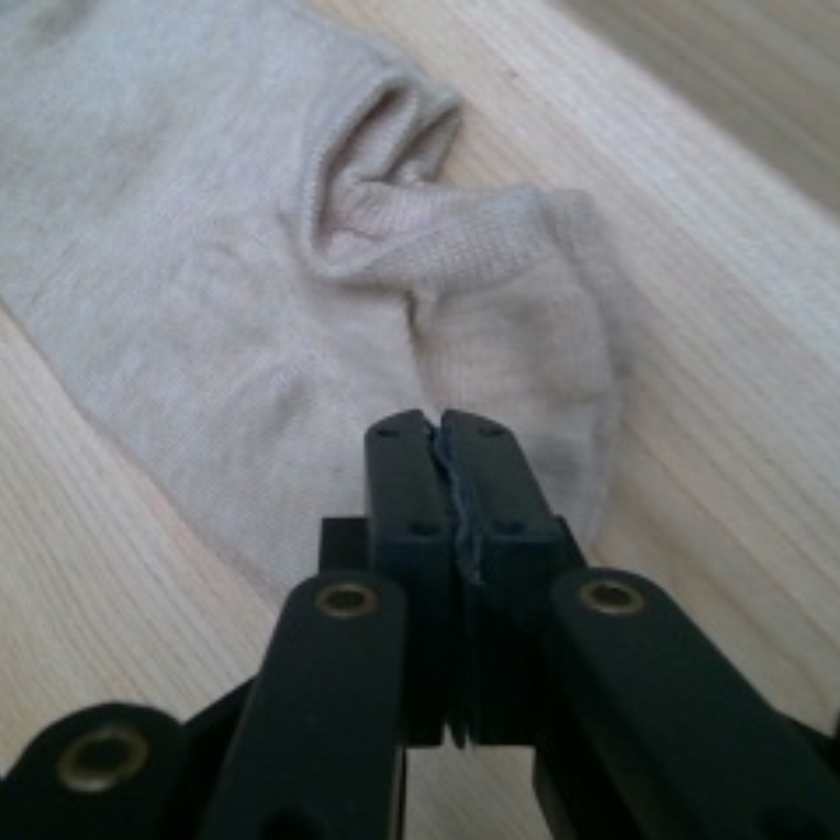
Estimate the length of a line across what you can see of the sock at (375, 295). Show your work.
Real size ≈ 12.1 cm
Edges: (1, 295), (610, 295)
Size in the image = 610 - 1 = 609 px
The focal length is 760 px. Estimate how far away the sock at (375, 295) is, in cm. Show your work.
Depth = focal length × real size / size in the image = 760 × 12.1 / 609 = 15.1 cm
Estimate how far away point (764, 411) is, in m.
0.12
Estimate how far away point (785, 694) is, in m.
0.12
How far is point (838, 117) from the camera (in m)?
0.13
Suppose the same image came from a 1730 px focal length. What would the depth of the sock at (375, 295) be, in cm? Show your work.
Depth = focal length × real size / size in the image = 1730 × 12.1 / 609 = 34.4 cm
